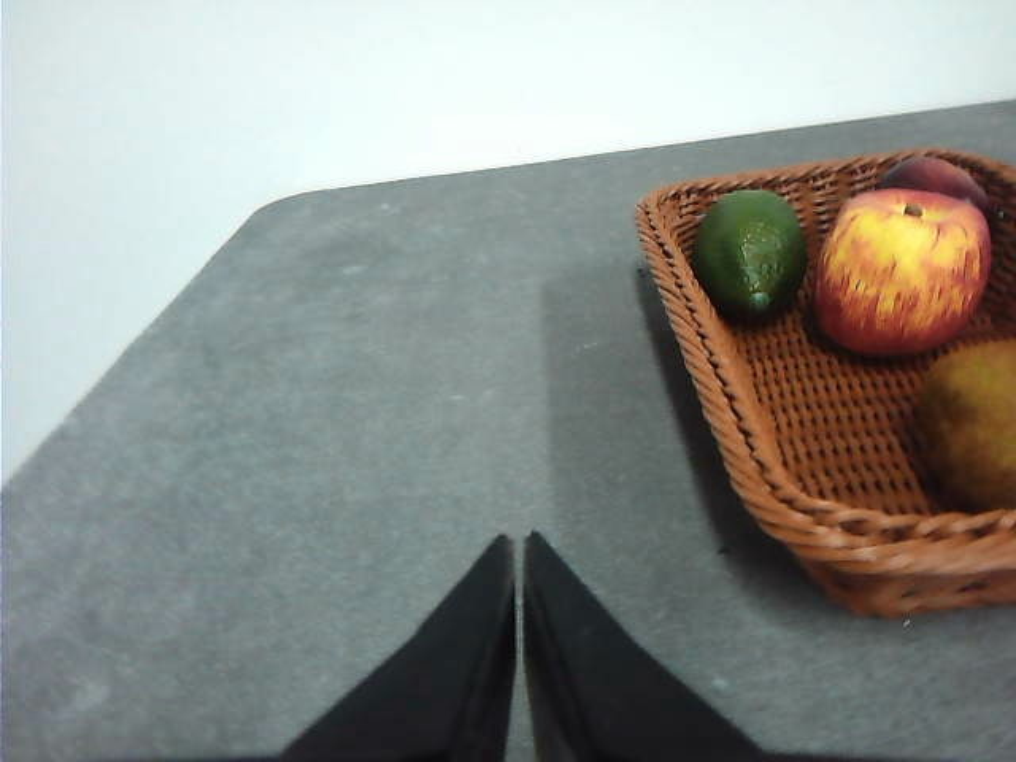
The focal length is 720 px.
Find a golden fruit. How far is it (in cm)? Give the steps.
Position in the image: (972, 423)
Edges: (965, 343), (965, 502)
Span in pixels = 502 - 343 = 159 px
Actual span ≈ 5.7 cm
Distance = focal length · actual span / span in pixels = 720 · 5.7 / 159 = 25.8 cm
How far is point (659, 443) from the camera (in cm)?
32.3
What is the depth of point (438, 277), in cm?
51.0
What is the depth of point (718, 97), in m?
0.682
